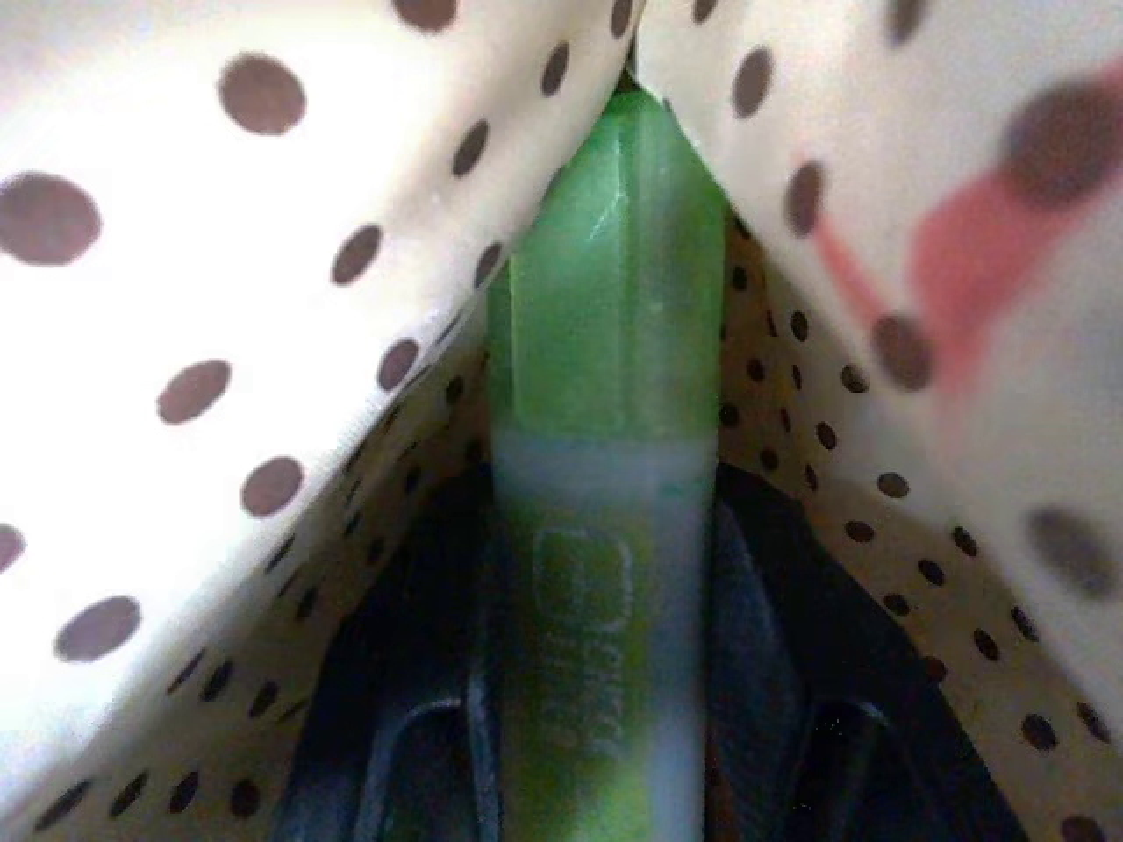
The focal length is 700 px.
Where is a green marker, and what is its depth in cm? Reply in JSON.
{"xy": [604, 353], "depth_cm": 7.3}
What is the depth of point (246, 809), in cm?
8.1
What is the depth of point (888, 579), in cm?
8.7
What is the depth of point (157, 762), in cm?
7.2
